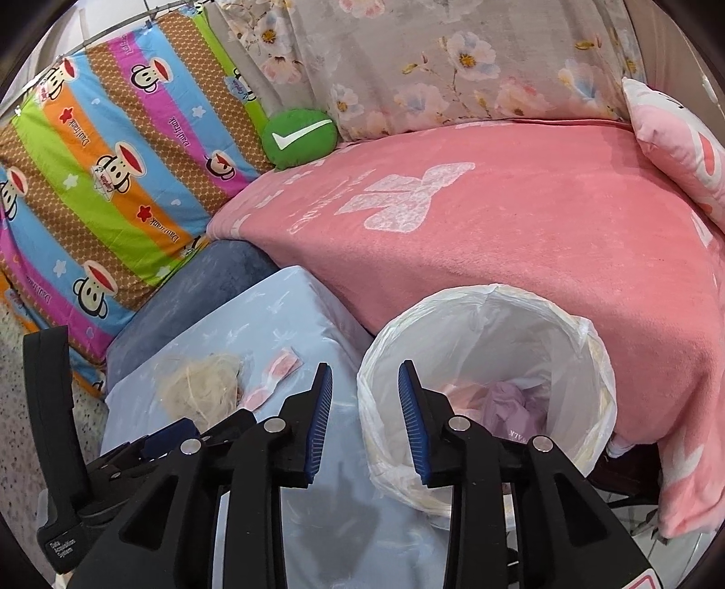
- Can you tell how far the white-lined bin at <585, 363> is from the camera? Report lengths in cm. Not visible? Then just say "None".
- 20.8cm
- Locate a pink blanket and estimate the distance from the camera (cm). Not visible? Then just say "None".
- <521, 254>, 28.7cm
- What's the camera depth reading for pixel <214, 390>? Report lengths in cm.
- 33.3cm
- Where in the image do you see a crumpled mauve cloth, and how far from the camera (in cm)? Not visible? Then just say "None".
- <512, 403>, 31.5cm
